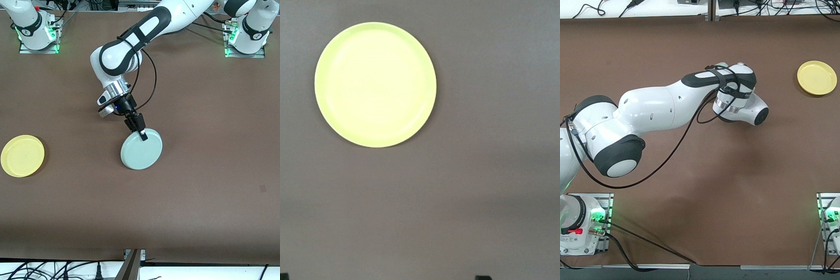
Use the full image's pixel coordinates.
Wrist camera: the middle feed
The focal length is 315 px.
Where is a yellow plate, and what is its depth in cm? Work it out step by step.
Location: (376, 83)
Edges: (375, 22), (375, 147)
Apparent span = 147 - 22 = 125 px
Real span: about 18.7 cm
Distance = focal length * real span / apparent span = 315 * 18.7 / 125 = 47.1 cm
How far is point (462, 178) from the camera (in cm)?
52.6
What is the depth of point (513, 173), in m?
0.523
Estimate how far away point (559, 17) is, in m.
0.466
